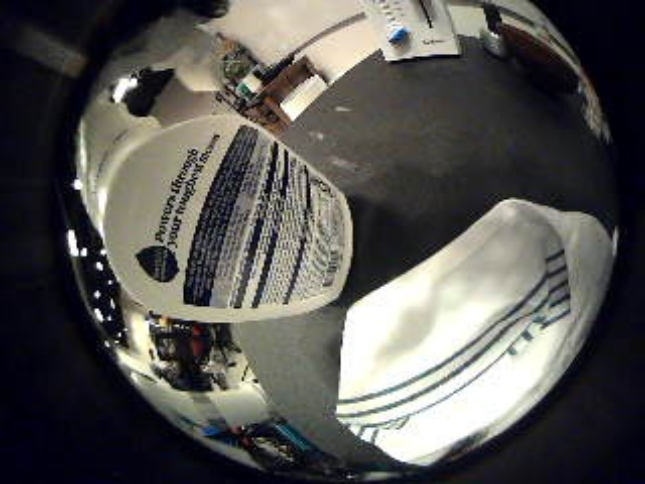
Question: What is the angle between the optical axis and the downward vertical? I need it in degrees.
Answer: 38°

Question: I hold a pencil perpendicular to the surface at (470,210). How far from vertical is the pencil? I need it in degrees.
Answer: 0°

